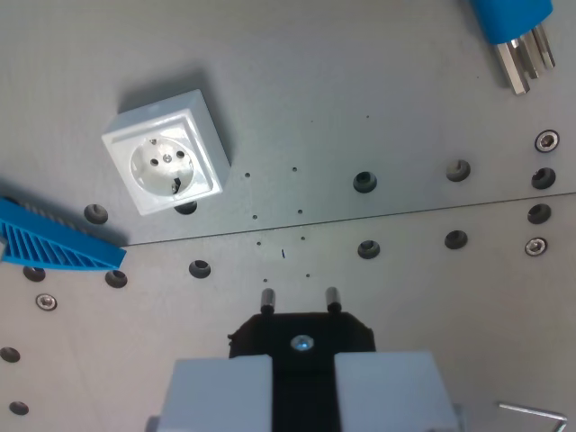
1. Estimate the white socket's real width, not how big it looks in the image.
~7cm
